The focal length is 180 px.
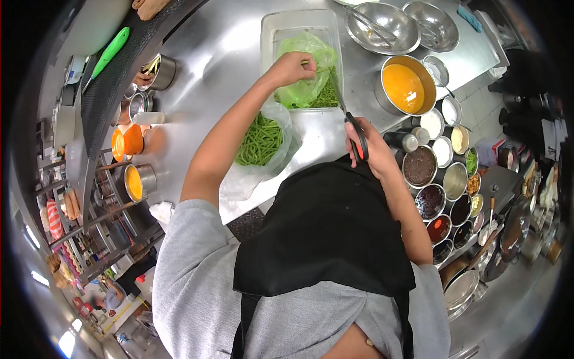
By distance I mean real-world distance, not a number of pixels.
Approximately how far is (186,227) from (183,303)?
0.400 ft

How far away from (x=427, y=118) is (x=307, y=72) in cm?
47.7

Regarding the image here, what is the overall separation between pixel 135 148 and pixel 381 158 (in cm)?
108.9

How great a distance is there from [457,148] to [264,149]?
756 mm

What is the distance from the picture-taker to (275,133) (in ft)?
1.793

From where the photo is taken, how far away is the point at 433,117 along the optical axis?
504mm

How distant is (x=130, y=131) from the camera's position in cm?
66.8

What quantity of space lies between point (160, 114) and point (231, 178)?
0.551 metres

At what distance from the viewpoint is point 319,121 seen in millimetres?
596

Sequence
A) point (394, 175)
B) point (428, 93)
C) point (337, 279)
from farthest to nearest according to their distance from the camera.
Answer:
point (428, 93) > point (394, 175) > point (337, 279)

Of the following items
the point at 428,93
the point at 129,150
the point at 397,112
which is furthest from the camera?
the point at 129,150

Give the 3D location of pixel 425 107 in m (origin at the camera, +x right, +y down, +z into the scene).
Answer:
(0.435, -0.247, 0.442)

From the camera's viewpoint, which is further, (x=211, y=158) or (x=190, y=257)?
(x=211, y=158)

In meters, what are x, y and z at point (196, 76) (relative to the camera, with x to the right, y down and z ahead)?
(-0.402, -0.453, 0.606)

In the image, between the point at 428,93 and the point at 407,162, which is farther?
the point at 407,162

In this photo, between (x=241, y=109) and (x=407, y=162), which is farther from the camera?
(x=407, y=162)

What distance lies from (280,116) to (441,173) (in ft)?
2.160

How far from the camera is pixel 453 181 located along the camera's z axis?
581 millimetres

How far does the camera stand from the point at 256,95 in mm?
342

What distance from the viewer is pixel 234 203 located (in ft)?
2.372

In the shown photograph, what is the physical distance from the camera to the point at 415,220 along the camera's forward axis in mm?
325

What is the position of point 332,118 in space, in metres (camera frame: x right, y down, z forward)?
(0.136, -0.218, 0.581)

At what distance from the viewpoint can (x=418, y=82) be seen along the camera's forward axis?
0.443 m
